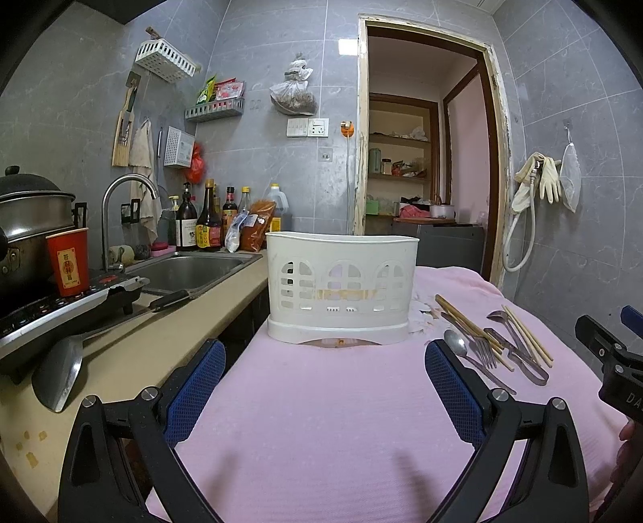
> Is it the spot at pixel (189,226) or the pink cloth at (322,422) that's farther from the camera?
spot at pixel (189,226)
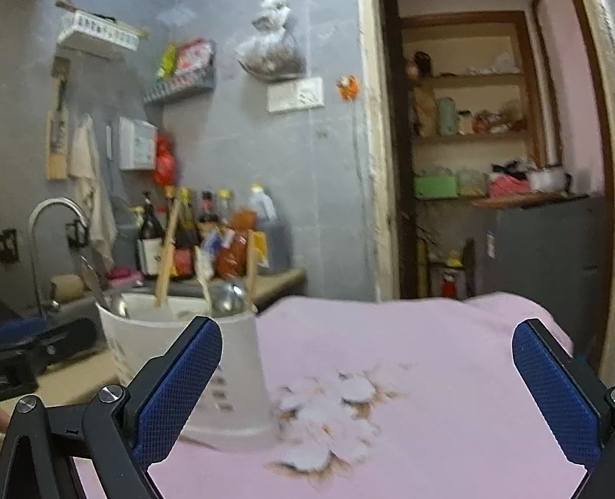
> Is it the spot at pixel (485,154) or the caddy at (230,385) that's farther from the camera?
spot at pixel (485,154)
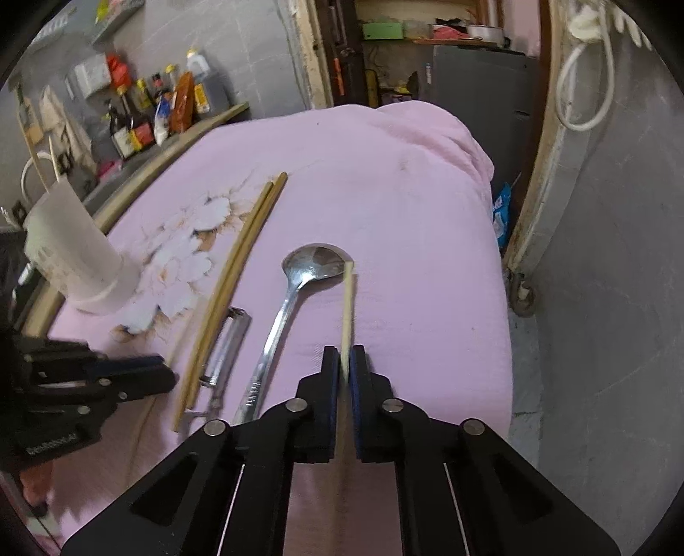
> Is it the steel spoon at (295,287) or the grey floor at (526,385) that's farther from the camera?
grey floor
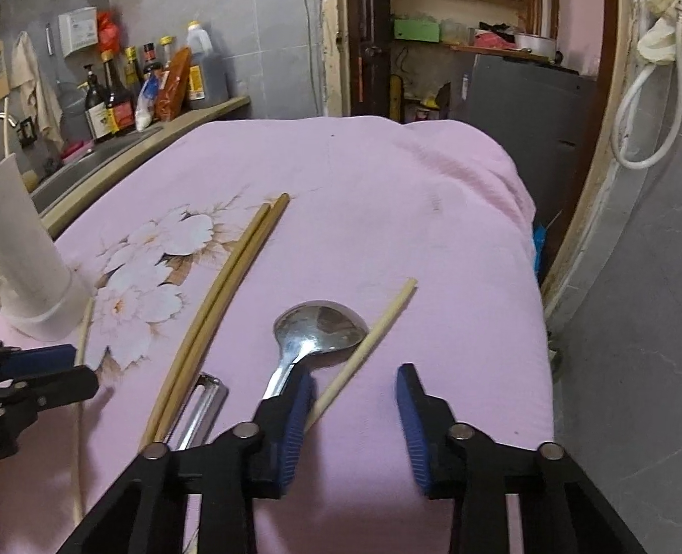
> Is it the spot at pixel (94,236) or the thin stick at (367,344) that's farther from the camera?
spot at pixel (94,236)
